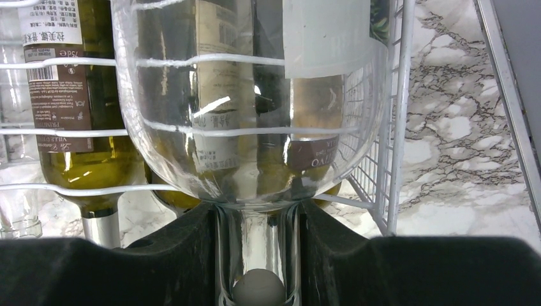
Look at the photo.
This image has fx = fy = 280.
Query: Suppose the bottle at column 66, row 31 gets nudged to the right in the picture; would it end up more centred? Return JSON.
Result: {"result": "yes"}
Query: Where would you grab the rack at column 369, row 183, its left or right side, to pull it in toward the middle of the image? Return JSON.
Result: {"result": "left"}
